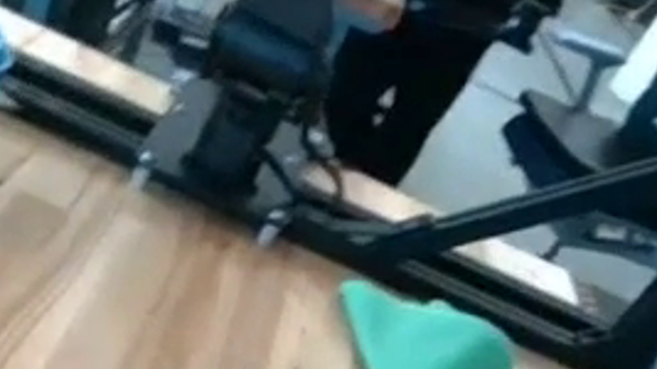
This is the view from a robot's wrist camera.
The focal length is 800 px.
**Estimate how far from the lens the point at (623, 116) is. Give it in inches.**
Relative to the camera, the point at (623, 116) sits at a depth of 106.1 inches.

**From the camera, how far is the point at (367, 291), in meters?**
The point at (367, 291) appears at a camera distance of 0.580 meters.

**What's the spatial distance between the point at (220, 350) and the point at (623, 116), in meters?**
The straight-line distance between the point at (220, 350) and the point at (623, 116) is 2.446 meters.

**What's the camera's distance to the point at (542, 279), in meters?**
The camera sees the point at (542, 279) at a depth of 0.781 meters.

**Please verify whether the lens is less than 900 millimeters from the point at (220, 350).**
yes

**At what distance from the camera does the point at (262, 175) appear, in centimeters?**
The estimated depth of the point at (262, 175) from the camera is 64.8 centimeters.

